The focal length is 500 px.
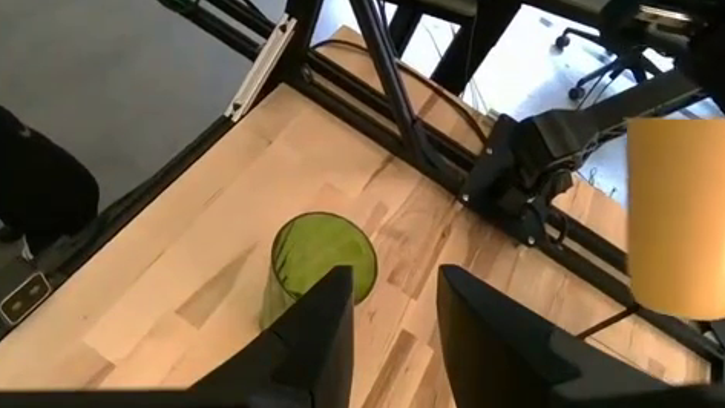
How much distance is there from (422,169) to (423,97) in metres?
0.157

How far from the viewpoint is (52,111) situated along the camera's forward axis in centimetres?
155.4

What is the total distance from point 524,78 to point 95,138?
6.407 feet

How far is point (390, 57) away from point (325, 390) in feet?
1.979

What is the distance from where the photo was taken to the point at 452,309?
0.305 ft

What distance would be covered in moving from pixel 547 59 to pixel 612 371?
287.8cm

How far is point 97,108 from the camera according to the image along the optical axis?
5.285 ft

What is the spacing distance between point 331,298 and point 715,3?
36.2cm

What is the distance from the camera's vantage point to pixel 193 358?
1.593 ft

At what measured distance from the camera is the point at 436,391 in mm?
550

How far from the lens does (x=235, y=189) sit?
604 millimetres

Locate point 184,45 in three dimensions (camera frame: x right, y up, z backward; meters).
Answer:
(-0.684, 0.610, -1.886)

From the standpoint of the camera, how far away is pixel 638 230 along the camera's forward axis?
12.63 inches

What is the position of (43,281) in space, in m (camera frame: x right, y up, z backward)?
(-0.291, -0.071, -0.445)

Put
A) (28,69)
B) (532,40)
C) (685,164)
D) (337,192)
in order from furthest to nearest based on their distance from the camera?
(532,40) > (28,69) > (337,192) > (685,164)

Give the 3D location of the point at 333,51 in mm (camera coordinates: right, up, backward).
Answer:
(-47, 243, -788)

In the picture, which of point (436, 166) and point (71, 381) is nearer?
point (71, 381)

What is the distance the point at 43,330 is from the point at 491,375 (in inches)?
19.79

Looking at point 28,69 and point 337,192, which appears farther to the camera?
point 28,69

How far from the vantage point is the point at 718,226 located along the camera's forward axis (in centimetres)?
28.8

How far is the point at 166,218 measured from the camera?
0.555 metres

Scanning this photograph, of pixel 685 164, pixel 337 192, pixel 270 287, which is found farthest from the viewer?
pixel 337 192

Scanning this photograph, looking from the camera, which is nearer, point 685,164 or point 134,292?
point 685,164
